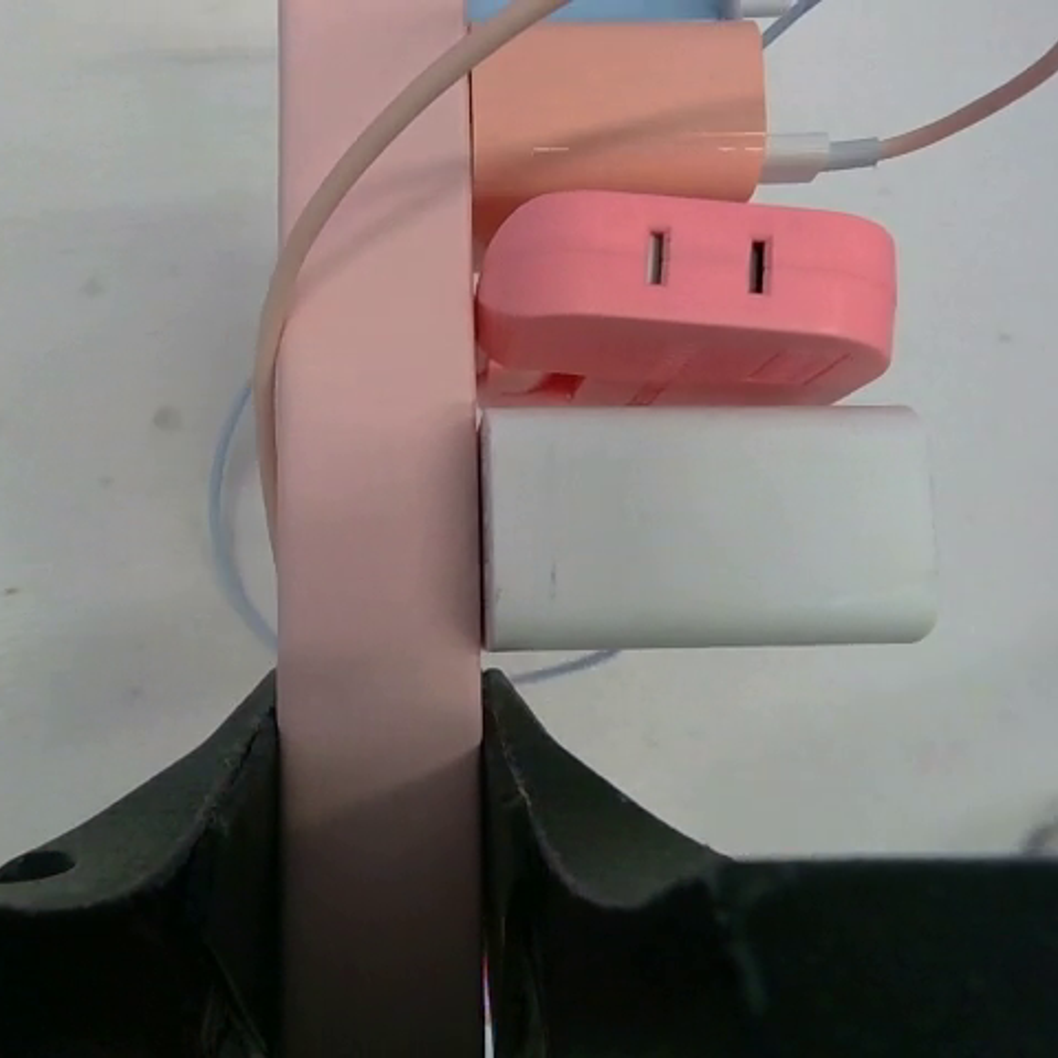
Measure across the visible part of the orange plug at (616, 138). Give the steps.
Real span ≈ 4.4 cm
Edge pixels: (472, 144), (765, 132)
Apparent span = √((765 − 472)² + (144 − 132)²) = 293 px
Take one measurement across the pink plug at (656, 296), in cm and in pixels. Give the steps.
Real span ≈ 5.9 cm
Edge pixels: (479, 281), (892, 317)
Apparent span = √((892 − 479)² + (317 − 281)²) = 415 px
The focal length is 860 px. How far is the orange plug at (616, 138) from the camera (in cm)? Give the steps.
Distance from the camera = focal length × real span ÷ apparent span = 860 × 4.4 ÷ 293 = 12.9 cm
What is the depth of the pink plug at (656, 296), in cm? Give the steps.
Distance from the camera = focal length × real span ÷ apparent span = 860 × 5.9 ÷ 415 = 12.2 cm
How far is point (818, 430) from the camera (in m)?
0.12
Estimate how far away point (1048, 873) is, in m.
0.03
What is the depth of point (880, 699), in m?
0.33
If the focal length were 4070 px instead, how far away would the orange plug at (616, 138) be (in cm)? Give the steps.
Distance from the camera = focal length × real span ÷ apparent span = 4070 × 4.4 ÷ 293 = 61.1 cm
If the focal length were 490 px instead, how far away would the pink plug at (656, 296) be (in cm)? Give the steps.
Distance from the camera = focal length × real span ÷ apparent span = 490 × 5.9 ÷ 415 = 7.0 cm
